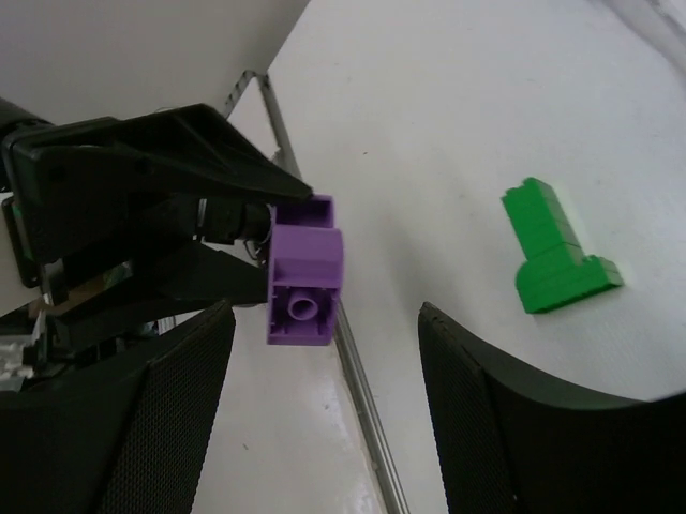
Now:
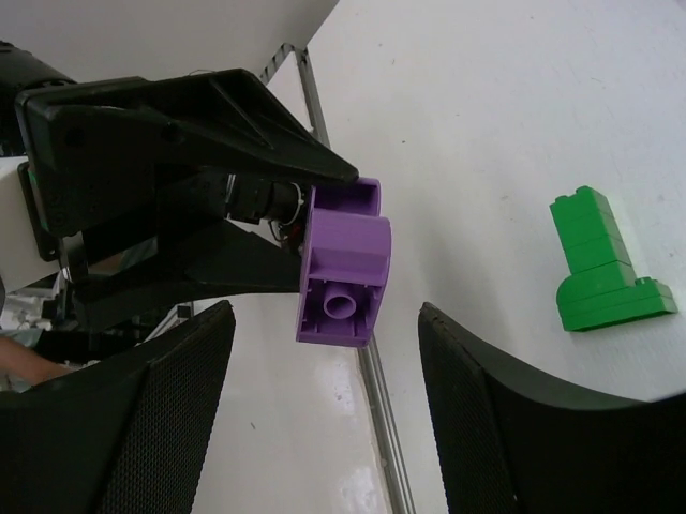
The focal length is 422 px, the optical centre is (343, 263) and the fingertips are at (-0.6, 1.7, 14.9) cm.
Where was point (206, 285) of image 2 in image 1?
[182, 301]
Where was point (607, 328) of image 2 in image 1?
[564, 307]
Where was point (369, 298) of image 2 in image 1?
[329, 299]
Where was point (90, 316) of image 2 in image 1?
[74, 337]
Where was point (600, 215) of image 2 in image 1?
[546, 202]
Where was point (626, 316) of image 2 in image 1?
[578, 293]
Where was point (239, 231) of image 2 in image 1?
[209, 250]
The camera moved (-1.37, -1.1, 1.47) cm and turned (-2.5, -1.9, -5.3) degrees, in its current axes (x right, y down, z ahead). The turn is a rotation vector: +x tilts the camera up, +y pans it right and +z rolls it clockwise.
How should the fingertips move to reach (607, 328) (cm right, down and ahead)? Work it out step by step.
In image 1: (564, 307)
Lens distortion: small
With the camera's turn undone = (564, 307) rotated by (2.5, 1.9, 5.3) degrees = (577, 310)
Shift in x = 577 - 607 = -30 px
Pixels from centre = 577 - 343 = 234 px
Depth = (focal length * move right - pixels from centre * move ahead) / shift = (422 * (-1.37) - 234 * 1.47) / (-30) = (-578.14 - 343.98) / (-30) = -922.12 / (-30) = 30.7 cm
Right of the camera ≈ 19.5 cm
Down from the camera ≈ 4.8 cm
Offset = (right, down, depth) - fingertips = (19.5, 4.8, 30.7) - (-0.6, 1.7, 14.9) = (20.1, 3.1, 15.8) cm
Between the fingers? no
